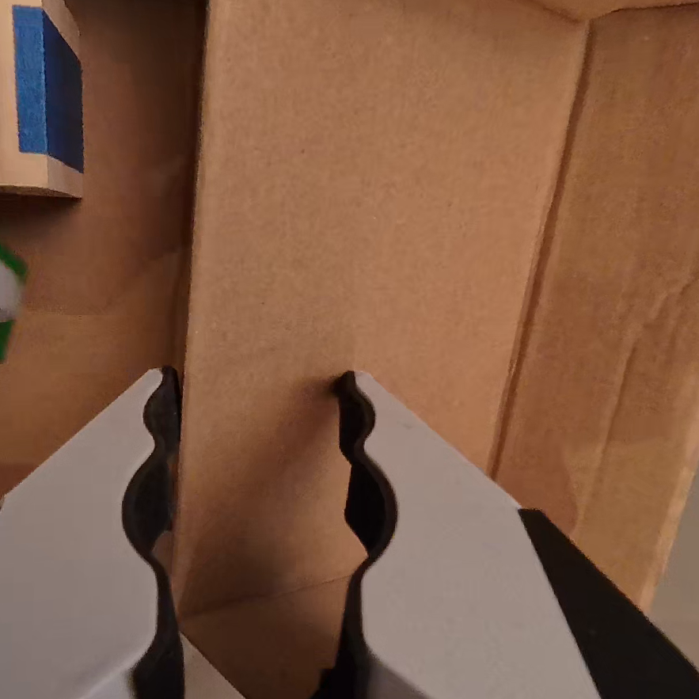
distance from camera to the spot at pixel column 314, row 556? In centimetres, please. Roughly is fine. 16 cm
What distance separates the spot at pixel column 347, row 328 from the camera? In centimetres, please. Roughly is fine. 15 cm
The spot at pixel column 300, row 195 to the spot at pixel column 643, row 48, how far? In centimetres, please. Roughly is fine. 10 cm
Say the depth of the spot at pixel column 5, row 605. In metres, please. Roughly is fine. 0.07 m
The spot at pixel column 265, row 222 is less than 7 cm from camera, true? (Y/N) N
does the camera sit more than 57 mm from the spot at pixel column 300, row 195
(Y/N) Y
